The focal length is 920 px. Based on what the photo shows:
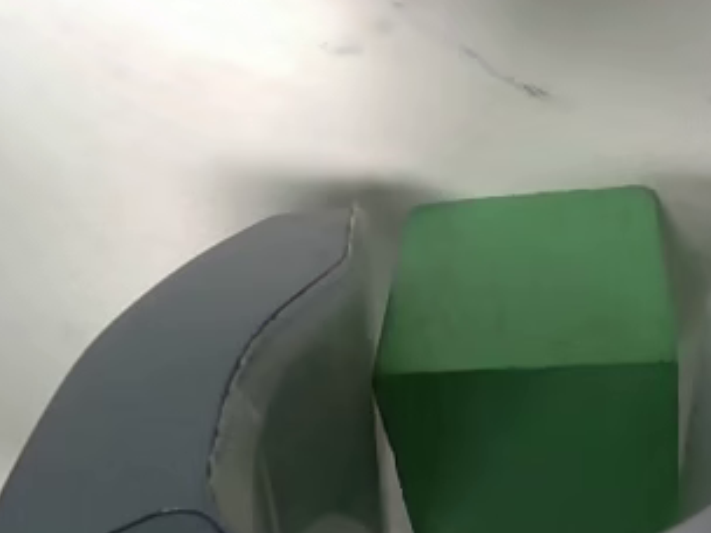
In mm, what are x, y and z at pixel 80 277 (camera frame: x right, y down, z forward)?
(-52, 2, 175)

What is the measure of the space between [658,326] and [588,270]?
15 millimetres

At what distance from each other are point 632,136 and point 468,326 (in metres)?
0.04

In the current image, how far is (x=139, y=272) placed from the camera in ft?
0.56

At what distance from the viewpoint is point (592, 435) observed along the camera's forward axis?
0.383ft

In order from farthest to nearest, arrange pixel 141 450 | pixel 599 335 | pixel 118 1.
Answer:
1. pixel 118 1
2. pixel 599 335
3. pixel 141 450

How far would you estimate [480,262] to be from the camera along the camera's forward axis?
0.13m

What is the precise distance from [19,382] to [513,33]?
12.9 centimetres

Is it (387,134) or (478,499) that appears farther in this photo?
(387,134)

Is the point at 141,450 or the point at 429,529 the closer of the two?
the point at 141,450

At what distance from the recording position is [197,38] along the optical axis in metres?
0.14

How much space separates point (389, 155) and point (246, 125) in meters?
0.02

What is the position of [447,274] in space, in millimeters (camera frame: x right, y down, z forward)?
(13, 1, 132)

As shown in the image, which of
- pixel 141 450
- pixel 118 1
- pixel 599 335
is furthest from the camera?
pixel 118 1

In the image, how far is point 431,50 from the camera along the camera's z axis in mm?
136

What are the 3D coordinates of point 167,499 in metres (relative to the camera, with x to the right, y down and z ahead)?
(-0.016, 0.020, 0.077)

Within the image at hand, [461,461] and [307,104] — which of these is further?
[307,104]

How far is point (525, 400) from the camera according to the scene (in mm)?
116

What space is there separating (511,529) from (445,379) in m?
0.03

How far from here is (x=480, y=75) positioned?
137 millimetres

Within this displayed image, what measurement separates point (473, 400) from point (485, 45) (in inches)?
2.05

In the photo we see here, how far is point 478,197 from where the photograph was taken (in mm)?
150

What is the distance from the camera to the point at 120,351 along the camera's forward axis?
0.311 ft
